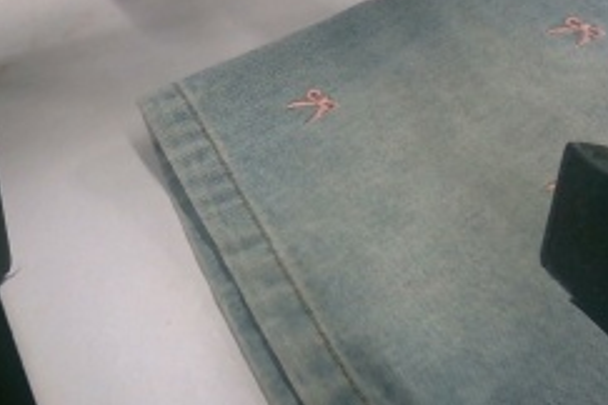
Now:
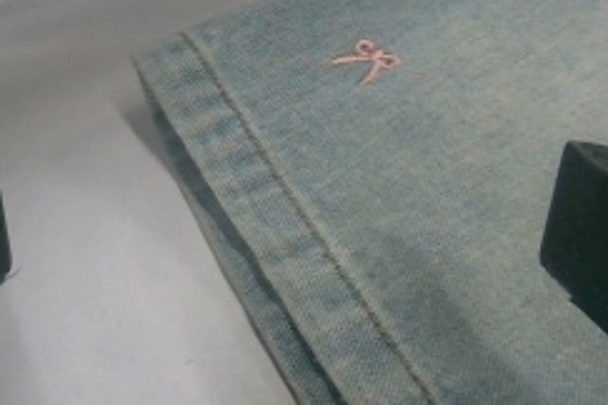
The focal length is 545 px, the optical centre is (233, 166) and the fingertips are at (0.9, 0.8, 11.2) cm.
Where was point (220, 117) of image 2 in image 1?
[199, 147]
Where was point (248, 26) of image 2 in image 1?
[225, 78]
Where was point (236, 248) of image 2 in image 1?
[207, 244]
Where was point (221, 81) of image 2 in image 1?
[202, 120]
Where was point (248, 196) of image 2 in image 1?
[217, 206]
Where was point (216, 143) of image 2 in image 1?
[196, 167]
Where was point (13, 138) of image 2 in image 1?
[45, 158]
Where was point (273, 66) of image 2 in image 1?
[243, 109]
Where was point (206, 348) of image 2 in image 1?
[181, 313]
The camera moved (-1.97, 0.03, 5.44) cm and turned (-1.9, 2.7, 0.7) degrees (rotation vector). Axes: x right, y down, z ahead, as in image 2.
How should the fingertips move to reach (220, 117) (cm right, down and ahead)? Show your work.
Same point in image 1: (199, 147)
Lens distortion: small
Without the rotation = (199, 147) rotated by (1.9, -2.7, -0.7) degrees = (173, 129)
Shift in x = 173 - 220 = -47 px
Pixels from centre = 173 - 233 = -60 px
Depth = (focal length · move right - pixels from centre · move ahead) / shift = (545 · (-1.97) - (-60) · 5.44) / (-47) = (-1073.65 - (-326.4)) / (-47) = -747.25 / (-47) = 15.9 cm
Right of the camera = (x - centre x) · depth / focal length = (220 - 233) · 15.9 / 545 = -0.4 cm
Down from the camera = (y - centre y) · depth / focal length = (117 - 166) · 15.9 / 545 = -1.4 cm
From the fingertips = (right, down, depth) - fingertips = (-0.4, -1.4, 15.9) - (0.9, 0.8, 11.2) = (-1.3, -2.2, 4.7) cm
Is that point where the fingertips would close? no
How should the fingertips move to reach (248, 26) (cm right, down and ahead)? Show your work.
Same point in image 1: (225, 78)
Lens distortion: small
Without the rotation = (225, 78) rotated by (1.9, -2.7, -0.7) degrees = (198, 59)
Shift in x = 198 - 248 = -50 px
Pixels from centre = 198 - 233 = -35 px
Depth = (focal length · move right - pixels from centre · move ahead) / shift = (545 · (-1.97) - (-35) · 5.44) / (-50) = (-1073.65 - (-190.4)) / (-50) = -883.25 / (-50) = 17.7 cm
Right of the camera = (x - centre x) · depth / focal length = (248 - 233) · 17.7 / 545 = 0.5 cm
Down from the camera = (y - centre y) · depth / focal length = (26 - 166) · 17.7 / 545 = -4.5 cm
From the fingertips = (right, down, depth) - fingertips = (0.5, -4.5, 17.7) - (0.9, 0.8, 11.2) = (-0.4, -5.3, 6.5) cm
Is that point where the fingertips would close? no
